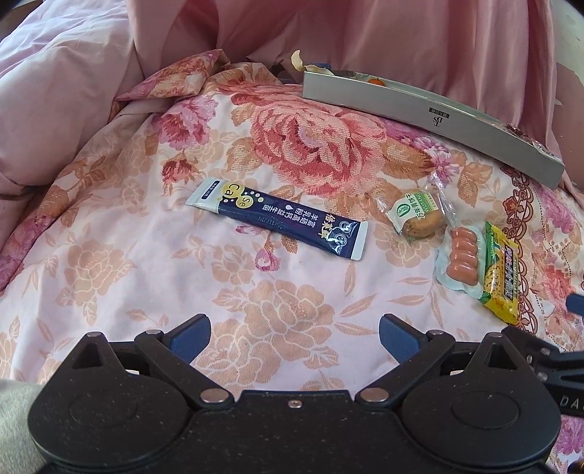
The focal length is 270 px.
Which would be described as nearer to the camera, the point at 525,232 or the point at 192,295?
the point at 192,295

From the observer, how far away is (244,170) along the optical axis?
10.89 inches

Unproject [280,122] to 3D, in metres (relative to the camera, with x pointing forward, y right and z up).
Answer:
(0.272, -0.015, 0.139)

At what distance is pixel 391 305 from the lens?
0.205 metres

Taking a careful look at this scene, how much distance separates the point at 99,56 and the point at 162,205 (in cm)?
23.7

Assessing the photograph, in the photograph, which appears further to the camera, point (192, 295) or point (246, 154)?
point (246, 154)

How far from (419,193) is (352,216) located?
0.072m

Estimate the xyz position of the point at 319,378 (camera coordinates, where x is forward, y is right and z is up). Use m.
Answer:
(0.164, 0.016, -0.082)

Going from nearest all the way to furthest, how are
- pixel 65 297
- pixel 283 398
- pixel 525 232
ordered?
pixel 283 398, pixel 65 297, pixel 525 232

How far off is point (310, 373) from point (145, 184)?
263 millimetres

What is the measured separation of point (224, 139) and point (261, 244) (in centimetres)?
13.7

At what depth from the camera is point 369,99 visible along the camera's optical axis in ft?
0.874

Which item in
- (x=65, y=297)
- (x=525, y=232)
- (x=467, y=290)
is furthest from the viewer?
(x=525, y=232)

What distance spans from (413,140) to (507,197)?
0.131m

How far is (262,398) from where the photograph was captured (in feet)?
0.197

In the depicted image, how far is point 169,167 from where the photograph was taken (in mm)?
279

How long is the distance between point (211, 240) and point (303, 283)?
8.5cm

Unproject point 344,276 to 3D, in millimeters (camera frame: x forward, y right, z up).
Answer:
(221, 40, -20)

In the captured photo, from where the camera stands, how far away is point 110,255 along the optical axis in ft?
0.684

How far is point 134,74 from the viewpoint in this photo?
0.267 m

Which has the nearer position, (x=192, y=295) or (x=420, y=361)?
(x=420, y=361)

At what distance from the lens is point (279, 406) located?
57mm

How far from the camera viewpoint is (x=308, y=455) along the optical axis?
4.3cm
